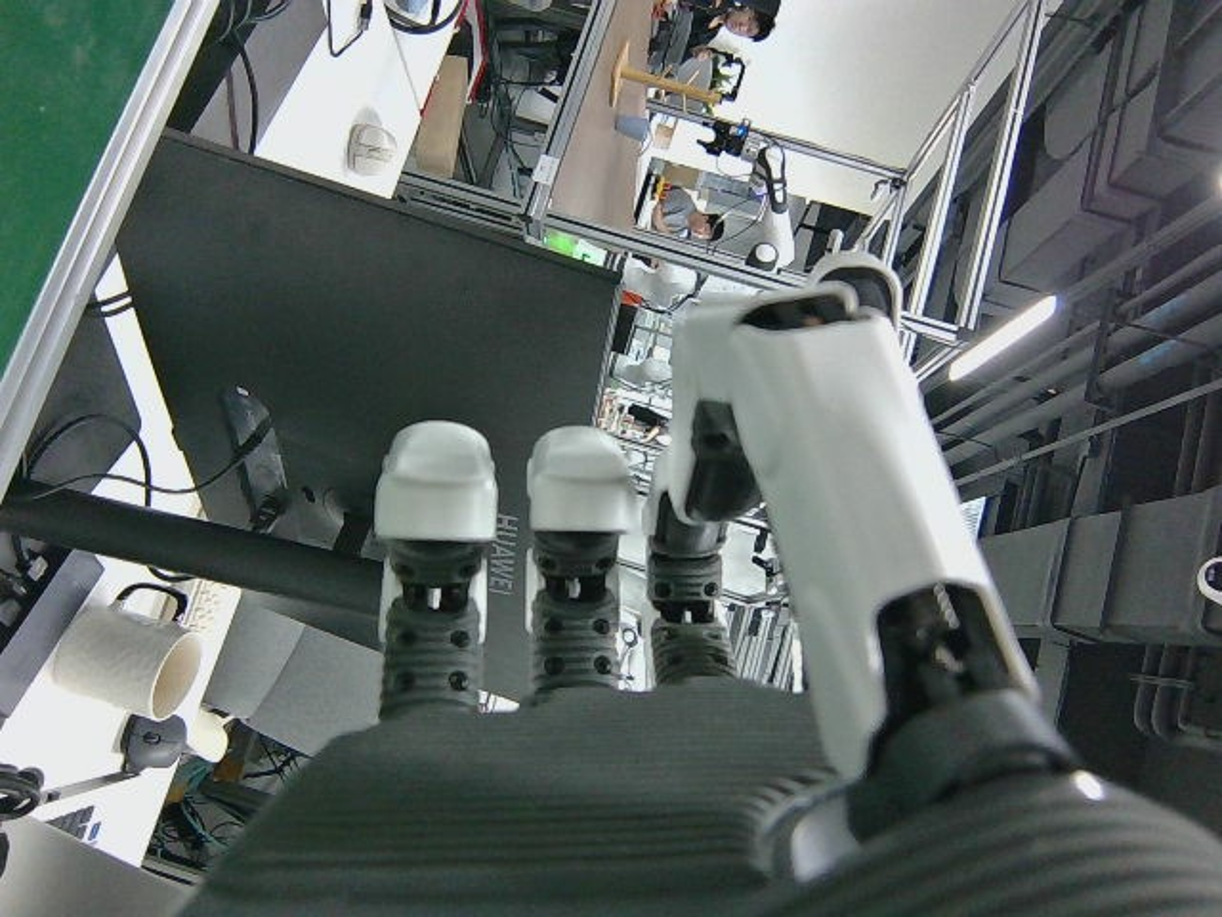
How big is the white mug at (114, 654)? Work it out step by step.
True size ≈ 12.9 cm
Edge pixels: (63, 636), (193, 682)
Size in the image = √((193 − 63)² + (682 − 636)²) = 138 px
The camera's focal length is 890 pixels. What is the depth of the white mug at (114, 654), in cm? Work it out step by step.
Depth = focal length × true size ÷ size in the image = 890 × 12.9 ÷ 138 = 83.2 cm
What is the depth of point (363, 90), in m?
1.057
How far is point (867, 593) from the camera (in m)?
0.096
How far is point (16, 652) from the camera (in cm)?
67.7
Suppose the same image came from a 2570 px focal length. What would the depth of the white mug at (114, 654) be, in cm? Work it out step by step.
Depth = focal length × true size ÷ size in the image = 2570 × 12.9 ÷ 138 = 240.2 cm
